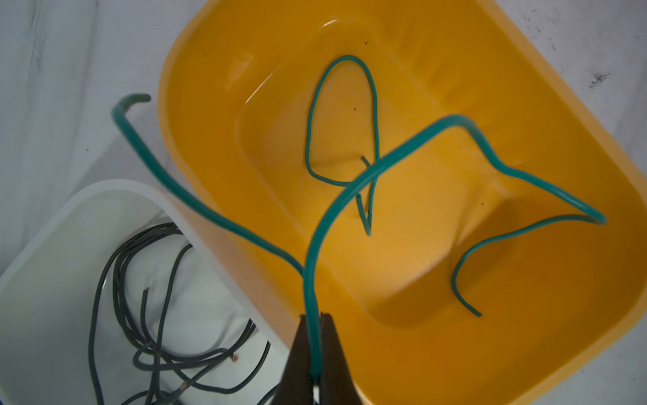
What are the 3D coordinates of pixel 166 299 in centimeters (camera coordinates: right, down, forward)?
(-12.7, 7.8, 19.1)

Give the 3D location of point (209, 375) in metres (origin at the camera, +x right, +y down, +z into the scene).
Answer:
(-0.092, 0.140, 0.193)

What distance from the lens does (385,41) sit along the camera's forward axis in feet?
0.542

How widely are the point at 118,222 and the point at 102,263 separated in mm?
50

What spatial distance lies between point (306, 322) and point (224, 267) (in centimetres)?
6.6

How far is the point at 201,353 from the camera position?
0.634 ft

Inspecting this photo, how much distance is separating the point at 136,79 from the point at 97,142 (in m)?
0.063

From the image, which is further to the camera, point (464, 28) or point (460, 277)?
point (460, 277)

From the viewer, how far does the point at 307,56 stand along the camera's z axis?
0.569ft

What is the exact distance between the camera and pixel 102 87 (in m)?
0.197

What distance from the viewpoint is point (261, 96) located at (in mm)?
177

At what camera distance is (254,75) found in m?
0.166

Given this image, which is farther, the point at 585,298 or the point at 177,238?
the point at 177,238

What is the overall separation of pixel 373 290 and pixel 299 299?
0.244 ft

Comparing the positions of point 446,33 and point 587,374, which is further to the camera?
point 587,374

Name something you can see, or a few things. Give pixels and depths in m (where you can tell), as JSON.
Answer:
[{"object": "white tub", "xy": [52, 280], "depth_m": 0.160}, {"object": "dark green cable", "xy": [455, 117]}, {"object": "yellow tub", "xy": [437, 368], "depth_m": 0.139}, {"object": "black cables", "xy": [147, 350]}]

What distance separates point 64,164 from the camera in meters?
0.204

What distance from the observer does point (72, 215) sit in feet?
0.440
